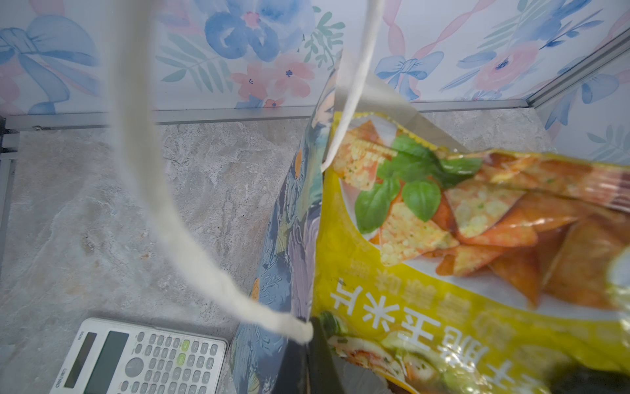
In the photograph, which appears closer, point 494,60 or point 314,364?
point 314,364

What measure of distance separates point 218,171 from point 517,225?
365mm

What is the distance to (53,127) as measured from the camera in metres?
0.328

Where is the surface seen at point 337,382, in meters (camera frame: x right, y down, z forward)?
(0.007, 0.047, 0.061)

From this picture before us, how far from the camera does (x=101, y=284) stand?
284mm

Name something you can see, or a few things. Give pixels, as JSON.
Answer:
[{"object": "white cord handle", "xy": [186, 253]}]

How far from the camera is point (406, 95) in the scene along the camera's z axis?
513 mm

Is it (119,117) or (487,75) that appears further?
(487,75)

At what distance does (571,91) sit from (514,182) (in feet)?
2.734

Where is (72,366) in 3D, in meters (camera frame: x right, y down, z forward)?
(-0.266, 0.172, 0.245)

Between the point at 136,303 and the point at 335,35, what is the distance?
455 millimetres

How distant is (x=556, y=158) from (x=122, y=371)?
1.324ft

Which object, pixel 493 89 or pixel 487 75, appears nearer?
pixel 487 75

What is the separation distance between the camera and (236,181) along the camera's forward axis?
1.194 ft

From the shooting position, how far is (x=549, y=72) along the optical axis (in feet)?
1.850

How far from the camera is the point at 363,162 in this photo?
104mm

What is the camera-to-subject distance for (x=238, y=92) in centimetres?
39.3

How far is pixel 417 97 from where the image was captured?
52.8cm
